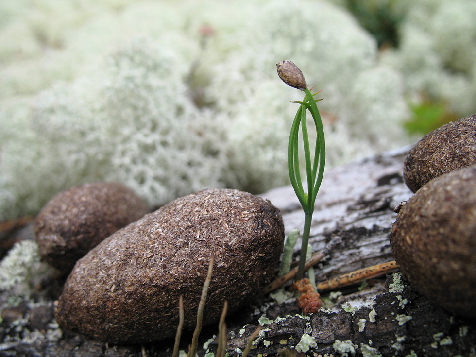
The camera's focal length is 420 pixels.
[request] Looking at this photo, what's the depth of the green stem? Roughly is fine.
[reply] 0.05 m
